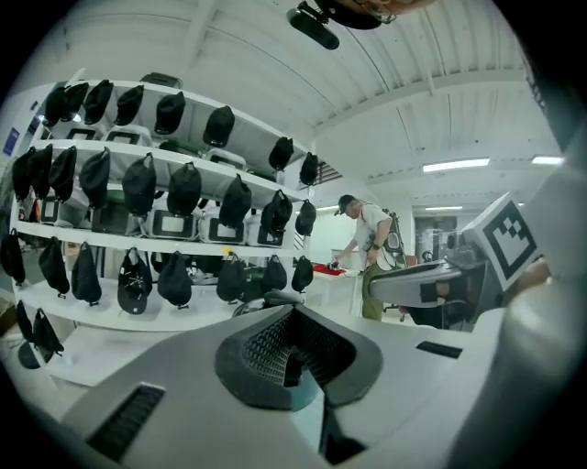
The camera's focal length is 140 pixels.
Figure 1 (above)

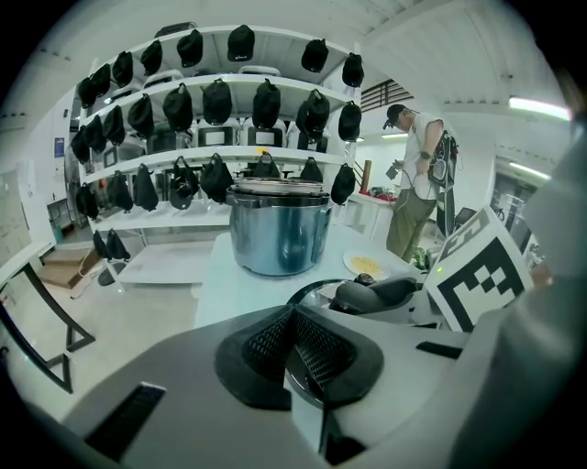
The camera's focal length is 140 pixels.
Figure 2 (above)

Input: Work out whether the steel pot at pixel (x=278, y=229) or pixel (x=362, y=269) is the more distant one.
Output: Pixel (x=362, y=269).
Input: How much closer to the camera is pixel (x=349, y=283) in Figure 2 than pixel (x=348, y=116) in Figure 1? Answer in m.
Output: 1.21 meters.
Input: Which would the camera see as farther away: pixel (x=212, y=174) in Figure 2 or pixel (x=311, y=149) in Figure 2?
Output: Pixel (x=311, y=149) in Figure 2.
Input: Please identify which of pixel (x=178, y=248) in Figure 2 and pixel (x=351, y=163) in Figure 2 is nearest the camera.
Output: Pixel (x=351, y=163) in Figure 2.
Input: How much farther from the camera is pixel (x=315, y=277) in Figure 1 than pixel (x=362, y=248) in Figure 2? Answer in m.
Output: 0.99 meters.
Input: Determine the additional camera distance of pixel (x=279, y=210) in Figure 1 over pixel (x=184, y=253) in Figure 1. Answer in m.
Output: 0.24 meters.
